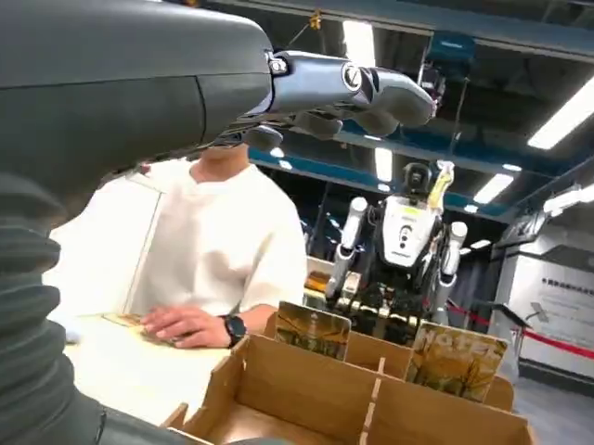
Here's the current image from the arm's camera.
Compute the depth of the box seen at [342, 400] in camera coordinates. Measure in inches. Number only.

9.6

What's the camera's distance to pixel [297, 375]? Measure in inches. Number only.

9.9

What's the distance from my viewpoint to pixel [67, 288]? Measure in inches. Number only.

21.5

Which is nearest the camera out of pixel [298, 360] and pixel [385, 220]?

pixel [298, 360]

